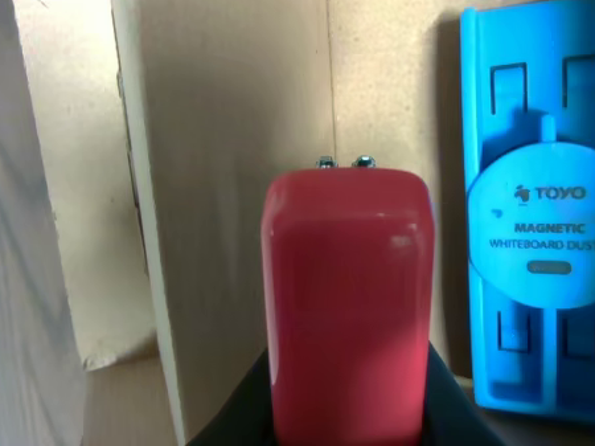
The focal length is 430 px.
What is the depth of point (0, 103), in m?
0.264
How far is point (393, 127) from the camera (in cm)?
17.5
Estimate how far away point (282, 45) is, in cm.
14.4
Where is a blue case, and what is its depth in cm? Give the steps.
Location: (553, 53)
Opposite edges: (554, 0), (554, 417)
Apparent size = 417 − 0 = 417 px
Real size ≈ 14.2 cm
Distance from the camera = focal length × real size / apparent size = 430 × 14.2 / 417 = 14.6 cm
